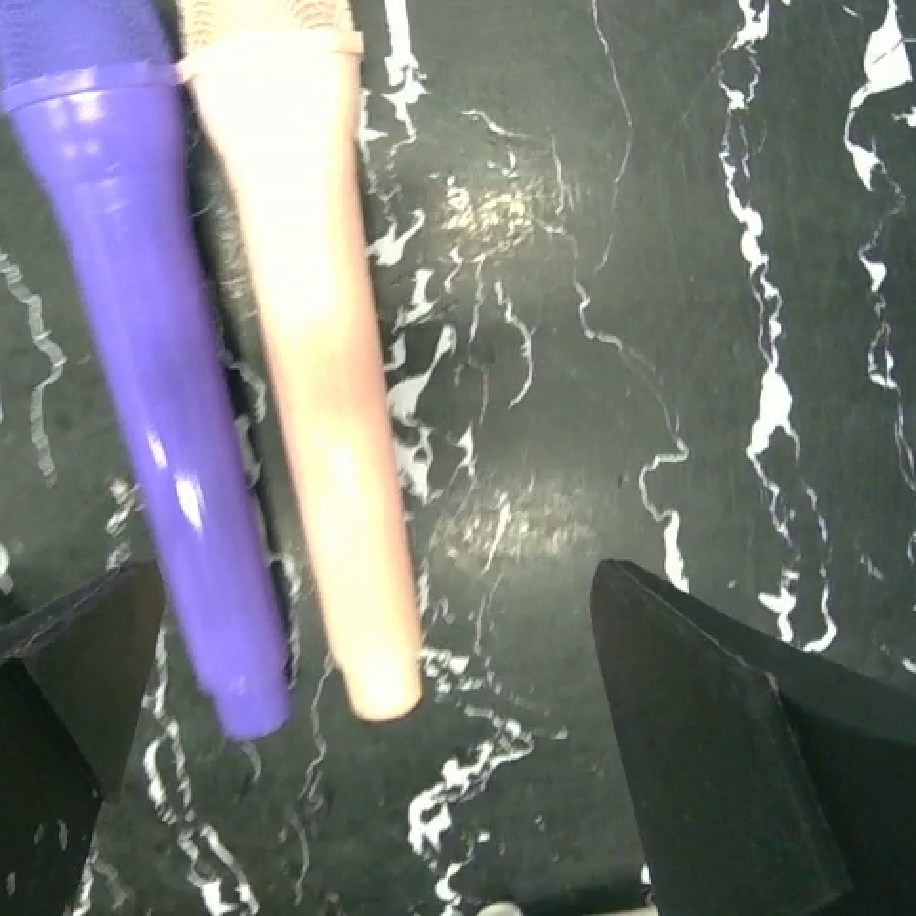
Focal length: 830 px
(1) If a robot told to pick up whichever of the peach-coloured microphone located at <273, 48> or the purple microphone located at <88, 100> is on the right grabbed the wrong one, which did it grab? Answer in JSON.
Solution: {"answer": "the purple microphone"}
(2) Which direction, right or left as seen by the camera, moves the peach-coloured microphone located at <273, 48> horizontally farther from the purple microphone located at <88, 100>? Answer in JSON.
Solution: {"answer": "right"}
